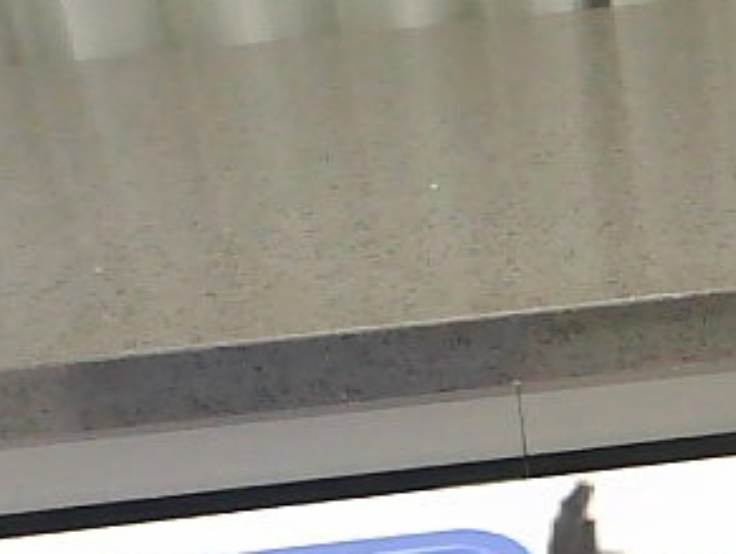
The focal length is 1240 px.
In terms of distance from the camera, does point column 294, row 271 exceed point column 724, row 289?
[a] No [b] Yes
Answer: [b]
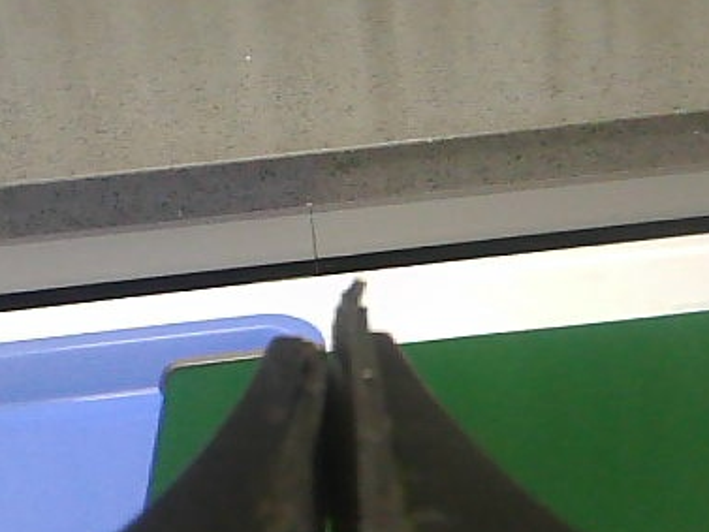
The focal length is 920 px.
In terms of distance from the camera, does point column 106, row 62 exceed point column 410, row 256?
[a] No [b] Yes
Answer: [b]
